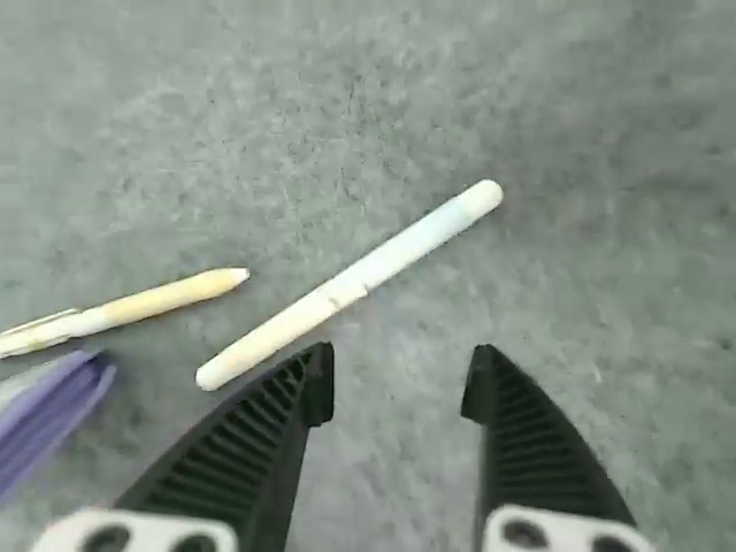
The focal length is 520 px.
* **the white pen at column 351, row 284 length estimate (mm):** 146
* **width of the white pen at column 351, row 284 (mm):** 13
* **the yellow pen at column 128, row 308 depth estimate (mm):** 228
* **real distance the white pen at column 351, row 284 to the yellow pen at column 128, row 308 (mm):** 103
